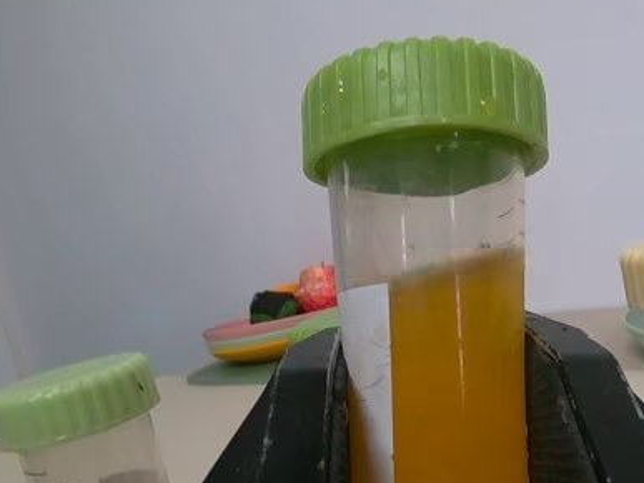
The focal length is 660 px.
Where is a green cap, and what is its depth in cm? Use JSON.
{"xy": [438, 84], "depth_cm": 7.2}
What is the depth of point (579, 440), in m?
0.066
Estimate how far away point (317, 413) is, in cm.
6.9
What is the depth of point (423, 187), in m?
0.075
